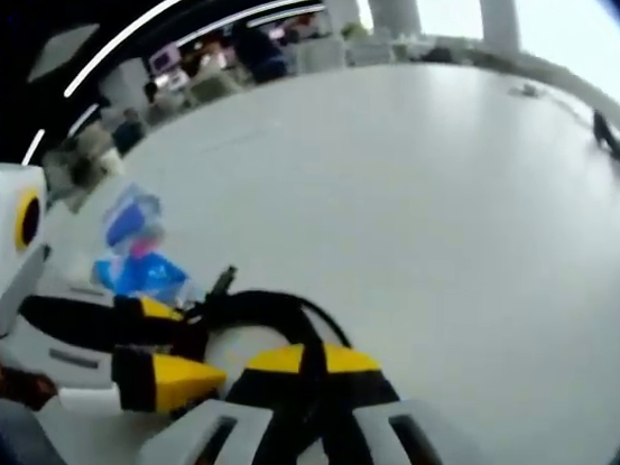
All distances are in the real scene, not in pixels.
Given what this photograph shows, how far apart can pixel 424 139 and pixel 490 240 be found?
17.4 centimetres

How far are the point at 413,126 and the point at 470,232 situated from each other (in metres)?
0.210

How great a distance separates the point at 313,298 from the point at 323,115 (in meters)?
0.342

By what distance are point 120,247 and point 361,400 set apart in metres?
0.331

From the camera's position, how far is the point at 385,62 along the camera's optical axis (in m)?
2.305

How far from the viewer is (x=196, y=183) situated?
318mm

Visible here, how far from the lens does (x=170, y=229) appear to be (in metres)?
0.254

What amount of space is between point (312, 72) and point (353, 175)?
1903 millimetres

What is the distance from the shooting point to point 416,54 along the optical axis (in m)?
2.027

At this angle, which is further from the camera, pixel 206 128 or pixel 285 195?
pixel 206 128

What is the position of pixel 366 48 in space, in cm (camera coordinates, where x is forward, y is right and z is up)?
(221.1, 68.2, 225.7)

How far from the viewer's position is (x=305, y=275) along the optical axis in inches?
6.67

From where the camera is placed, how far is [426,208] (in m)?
0.187

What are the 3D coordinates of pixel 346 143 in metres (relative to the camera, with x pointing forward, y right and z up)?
(0.292, 0.048, 0.115)

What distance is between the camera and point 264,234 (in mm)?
208

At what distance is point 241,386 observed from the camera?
66 mm

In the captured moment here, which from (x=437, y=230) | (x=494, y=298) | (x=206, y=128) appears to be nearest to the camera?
(x=494, y=298)

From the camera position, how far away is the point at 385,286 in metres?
0.149

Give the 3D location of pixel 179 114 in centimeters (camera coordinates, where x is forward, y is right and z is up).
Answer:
(226.1, -152.8, 140.8)

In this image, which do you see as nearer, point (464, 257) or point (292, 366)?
point (292, 366)

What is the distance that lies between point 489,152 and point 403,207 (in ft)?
0.558

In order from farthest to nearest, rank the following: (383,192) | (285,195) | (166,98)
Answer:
(166,98), (285,195), (383,192)

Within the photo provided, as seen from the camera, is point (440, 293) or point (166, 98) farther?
point (166, 98)
